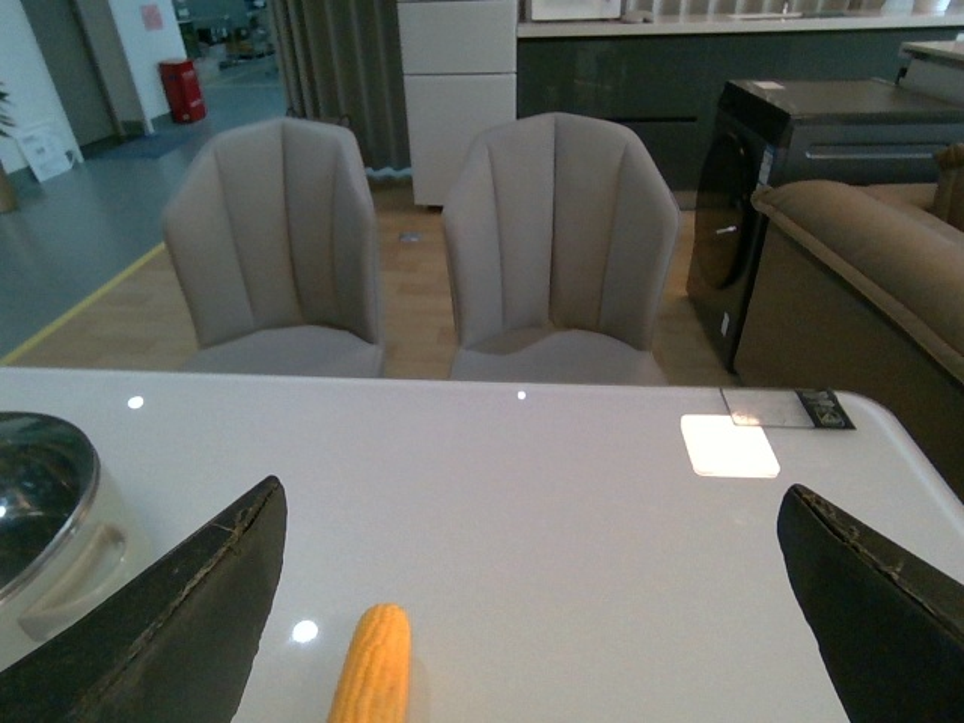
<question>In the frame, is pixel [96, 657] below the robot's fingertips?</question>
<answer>yes</answer>
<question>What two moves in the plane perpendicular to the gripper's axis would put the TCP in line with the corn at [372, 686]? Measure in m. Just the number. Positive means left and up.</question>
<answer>(0.077, -0.287)</answer>
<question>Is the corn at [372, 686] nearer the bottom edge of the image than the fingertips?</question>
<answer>yes</answer>
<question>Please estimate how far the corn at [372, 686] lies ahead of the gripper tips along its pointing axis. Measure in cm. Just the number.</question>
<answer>14.6</answer>
